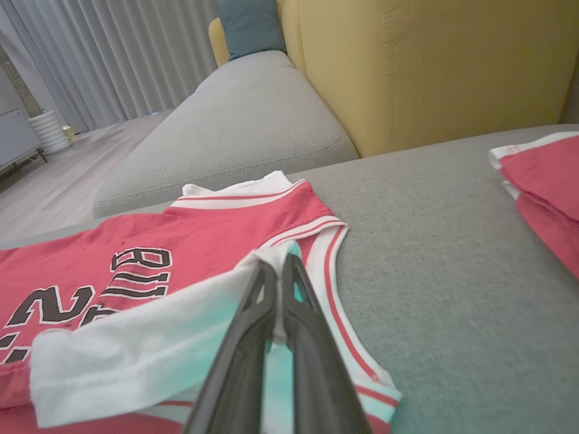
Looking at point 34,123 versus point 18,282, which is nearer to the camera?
point 18,282

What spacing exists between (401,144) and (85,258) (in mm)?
476

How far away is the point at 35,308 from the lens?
23.4cm

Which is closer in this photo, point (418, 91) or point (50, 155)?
point (418, 91)

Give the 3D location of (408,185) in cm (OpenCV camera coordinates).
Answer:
(11.3, -3.0, 29.2)

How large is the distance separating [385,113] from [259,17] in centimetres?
236.6

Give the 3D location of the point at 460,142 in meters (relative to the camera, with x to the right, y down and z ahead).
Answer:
(0.208, -0.090, 0.377)

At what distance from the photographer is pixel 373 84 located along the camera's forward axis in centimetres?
49.0

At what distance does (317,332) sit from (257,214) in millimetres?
217

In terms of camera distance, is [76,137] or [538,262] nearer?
[538,262]

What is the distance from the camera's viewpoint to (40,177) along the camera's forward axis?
2.293 metres

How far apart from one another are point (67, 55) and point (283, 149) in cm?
391.8

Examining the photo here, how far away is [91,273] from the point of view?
0.857 ft

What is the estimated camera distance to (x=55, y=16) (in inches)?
118.26

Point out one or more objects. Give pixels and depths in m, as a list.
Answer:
- yellow backrest (432,66): 0.436 m

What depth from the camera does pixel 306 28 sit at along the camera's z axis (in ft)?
3.562

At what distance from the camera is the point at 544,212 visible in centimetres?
19.0

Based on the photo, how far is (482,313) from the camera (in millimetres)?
163
